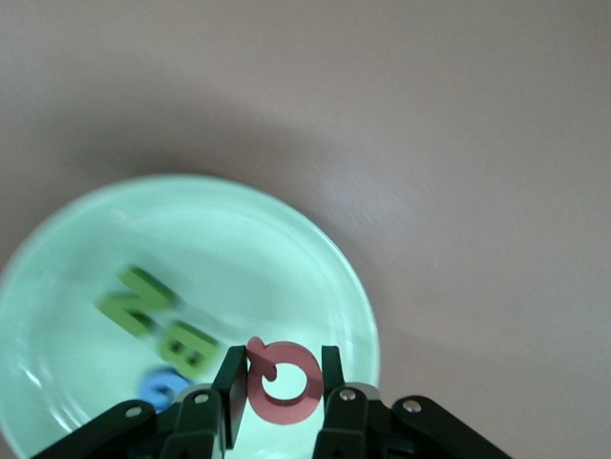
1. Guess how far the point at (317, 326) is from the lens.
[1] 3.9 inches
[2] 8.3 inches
2
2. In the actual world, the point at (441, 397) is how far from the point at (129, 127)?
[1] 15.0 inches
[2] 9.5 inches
2
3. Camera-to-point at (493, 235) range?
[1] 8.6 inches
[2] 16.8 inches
1
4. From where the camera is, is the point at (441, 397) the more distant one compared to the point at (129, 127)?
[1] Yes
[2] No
1
